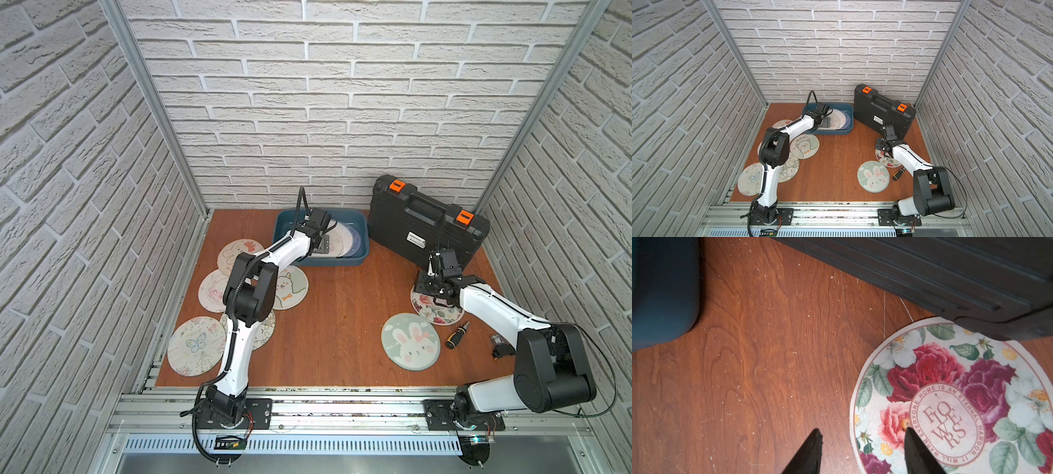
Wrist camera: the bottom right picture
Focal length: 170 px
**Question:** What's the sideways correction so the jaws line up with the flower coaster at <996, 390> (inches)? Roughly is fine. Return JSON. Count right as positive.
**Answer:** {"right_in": 5}

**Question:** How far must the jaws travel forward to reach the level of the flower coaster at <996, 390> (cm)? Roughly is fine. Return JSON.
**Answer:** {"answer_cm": 5}

